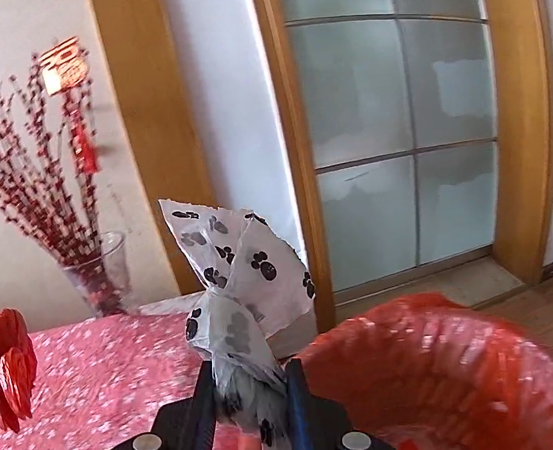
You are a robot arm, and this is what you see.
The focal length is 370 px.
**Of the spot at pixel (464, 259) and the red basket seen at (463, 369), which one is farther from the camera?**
spot at pixel (464, 259)

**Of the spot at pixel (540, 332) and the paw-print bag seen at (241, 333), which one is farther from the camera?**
spot at pixel (540, 332)

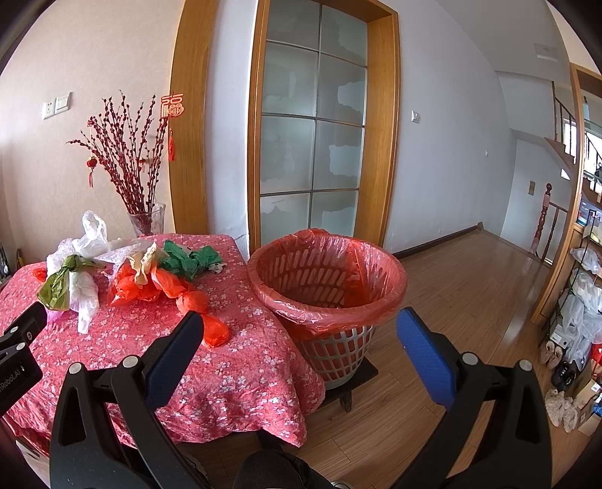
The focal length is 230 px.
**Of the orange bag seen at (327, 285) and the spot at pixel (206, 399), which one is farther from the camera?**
orange bag seen at (327, 285)

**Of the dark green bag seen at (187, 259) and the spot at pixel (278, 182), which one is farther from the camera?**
spot at pixel (278, 182)

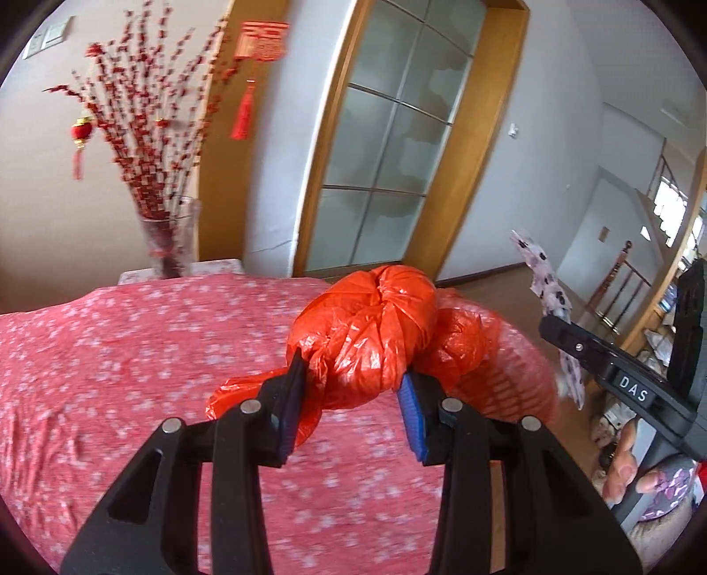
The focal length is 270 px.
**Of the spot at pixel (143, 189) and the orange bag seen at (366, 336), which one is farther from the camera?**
spot at pixel (143, 189)

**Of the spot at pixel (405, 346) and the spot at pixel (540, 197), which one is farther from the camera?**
spot at pixel (540, 197)

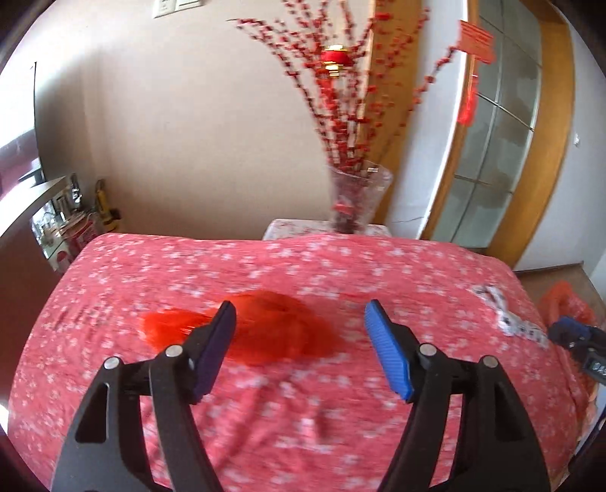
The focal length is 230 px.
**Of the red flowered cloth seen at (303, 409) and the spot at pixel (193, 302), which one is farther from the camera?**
spot at pixel (193, 302)

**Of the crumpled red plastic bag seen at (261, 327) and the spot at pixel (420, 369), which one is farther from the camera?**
crumpled red plastic bag seen at (261, 327)

